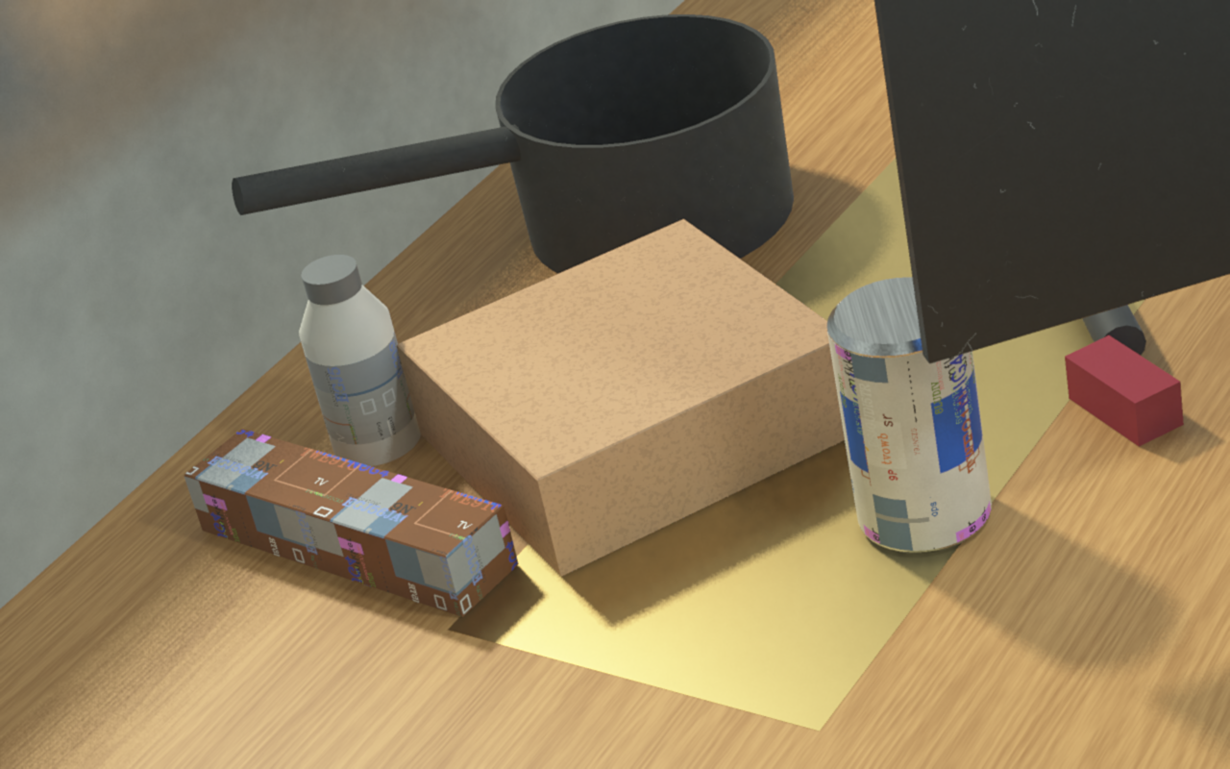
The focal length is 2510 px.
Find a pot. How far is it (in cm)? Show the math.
Pixel: (603, 106)
Edge pixels: (252, 174), (784, 129)
Span in pixels = sqrt((784 - 252)**2 + (174 - 129)**2) = 534 px
Physical span ~ 31.4 cm
Distance from the camera = focal length * physical span / span in pixels = 2510 * 31.4 / 534 = 147.6 cm
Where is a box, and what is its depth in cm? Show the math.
Pixel: (354, 520)
Edge pixels: (333, 573), (368, 466)
Span in pixels = sqrt((368 - 333)**2 + (573 - 466)**2) = 113 px
Physical span ~ 5.8 cm
Distance from the camera = focal length * physical span / span in pixels = 2510 * 5.8 / 113 = 128.8 cm
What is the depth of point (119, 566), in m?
1.33
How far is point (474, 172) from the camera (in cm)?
192.9
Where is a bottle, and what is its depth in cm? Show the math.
Pixel: (356, 365)
Edge pixels: (310, 372), (397, 348)
Span in pixels = sqrt((397 - 310)**2 + (372 - 348)**2) = 90 px
Physical span ~ 4.8 cm
Distance from the camera = focal length * physical span / span in pixels = 2510 * 4.8 / 90 = 133.9 cm
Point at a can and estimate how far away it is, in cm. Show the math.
Pixel: (907, 425)
Edge pixels: (889, 278), (933, 552)
Span in pixels = sqrt((933 - 889)**2 + (552 - 278)**2) = 278 px
Physical span ~ 13.4 cm
Distance from the camera = focal length * physical span / span in pixels = 2510 * 13.4 / 278 = 121.0 cm
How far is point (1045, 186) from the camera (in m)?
1.10
